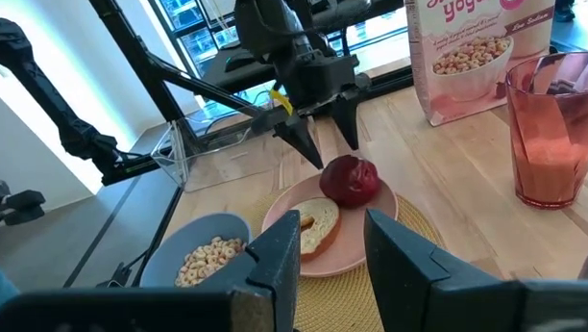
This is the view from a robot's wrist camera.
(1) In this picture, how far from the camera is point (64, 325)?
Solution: About 3.6 centimetres.
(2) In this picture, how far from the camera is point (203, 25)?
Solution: About 362.1 centimetres.
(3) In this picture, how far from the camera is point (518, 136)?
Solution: About 32.6 centimetres.
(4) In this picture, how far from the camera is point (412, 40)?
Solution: About 49.1 centimetres.
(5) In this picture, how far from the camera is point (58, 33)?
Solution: About 305.7 centimetres.
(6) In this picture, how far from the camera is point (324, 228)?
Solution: About 41.7 centimetres.
